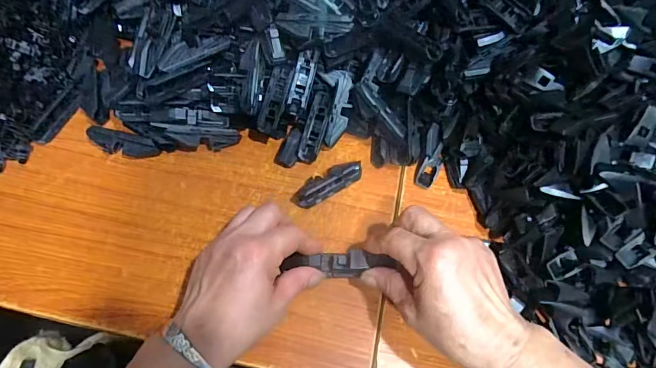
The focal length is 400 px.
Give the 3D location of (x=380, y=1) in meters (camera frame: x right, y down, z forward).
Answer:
(0.053, -0.185, 0.406)

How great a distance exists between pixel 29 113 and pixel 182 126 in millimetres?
163

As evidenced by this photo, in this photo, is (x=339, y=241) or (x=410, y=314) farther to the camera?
(x=339, y=241)

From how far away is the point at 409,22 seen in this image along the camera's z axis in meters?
0.410

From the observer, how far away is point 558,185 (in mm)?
363

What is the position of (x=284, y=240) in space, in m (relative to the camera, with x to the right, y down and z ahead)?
(-0.034, 0.044, 0.310)

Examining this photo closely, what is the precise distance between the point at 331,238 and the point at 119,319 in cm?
19.6

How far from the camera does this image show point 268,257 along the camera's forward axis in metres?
0.296

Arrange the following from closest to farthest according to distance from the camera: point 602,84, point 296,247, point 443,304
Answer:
point 443,304, point 296,247, point 602,84

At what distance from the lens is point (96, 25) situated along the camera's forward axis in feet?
1.532

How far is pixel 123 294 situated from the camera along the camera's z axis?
35.2 cm

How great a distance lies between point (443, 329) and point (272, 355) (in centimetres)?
14.4

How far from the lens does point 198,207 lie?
390 millimetres

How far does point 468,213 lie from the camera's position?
0.399m

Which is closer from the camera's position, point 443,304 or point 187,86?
point 443,304

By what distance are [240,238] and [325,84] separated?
20.2 cm

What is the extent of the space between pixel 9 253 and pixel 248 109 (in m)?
0.251

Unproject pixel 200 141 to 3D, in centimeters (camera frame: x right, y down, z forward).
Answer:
(-13.0, -4.3, 41.0)

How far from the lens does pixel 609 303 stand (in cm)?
33.8

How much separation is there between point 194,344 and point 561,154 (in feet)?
1.102

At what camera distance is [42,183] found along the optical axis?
15.62 inches

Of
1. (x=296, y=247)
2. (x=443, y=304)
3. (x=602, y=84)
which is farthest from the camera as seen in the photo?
(x=602, y=84)

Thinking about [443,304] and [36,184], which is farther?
[36,184]
